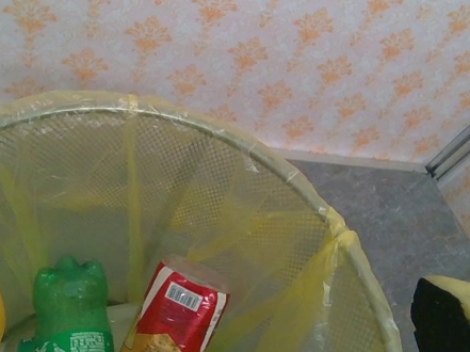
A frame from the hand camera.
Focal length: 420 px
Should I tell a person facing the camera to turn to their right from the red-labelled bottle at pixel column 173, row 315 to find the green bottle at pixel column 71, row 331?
yes
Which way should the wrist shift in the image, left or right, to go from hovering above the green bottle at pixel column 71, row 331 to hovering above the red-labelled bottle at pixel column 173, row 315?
right
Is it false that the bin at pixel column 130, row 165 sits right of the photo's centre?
yes
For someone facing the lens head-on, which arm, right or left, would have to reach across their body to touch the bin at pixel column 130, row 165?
left
